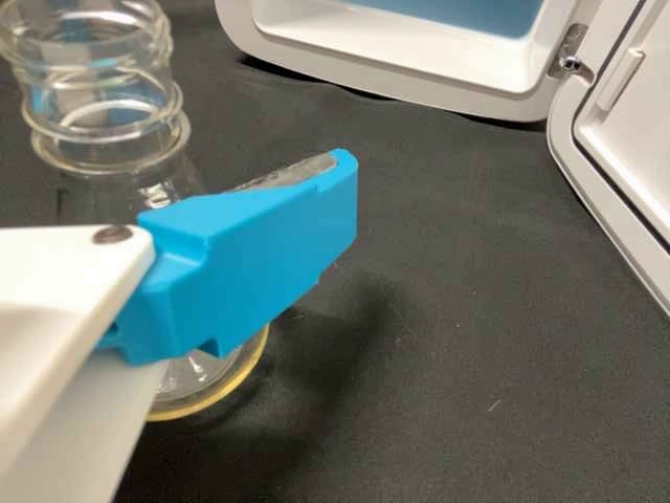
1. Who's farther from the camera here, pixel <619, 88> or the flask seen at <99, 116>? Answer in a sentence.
Checking pixel <619, 88> against the flask seen at <99, 116>, the farther from the camera turns out to be pixel <619, 88>.
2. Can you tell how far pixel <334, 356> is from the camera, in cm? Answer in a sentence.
Along the camera's viewing axis, pixel <334, 356> is 20.6 cm out.
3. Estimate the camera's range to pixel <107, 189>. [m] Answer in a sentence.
The camera sees pixel <107, 189> at a depth of 0.118 m.
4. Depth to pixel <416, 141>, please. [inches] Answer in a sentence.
The z-distance from the camera to pixel <416, 141> is 12.6 in.
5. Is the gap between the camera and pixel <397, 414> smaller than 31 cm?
Yes.
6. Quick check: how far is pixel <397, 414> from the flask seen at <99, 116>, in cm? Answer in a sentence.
Pixel <397, 414> and the flask seen at <99, 116> are 15.4 cm apart.
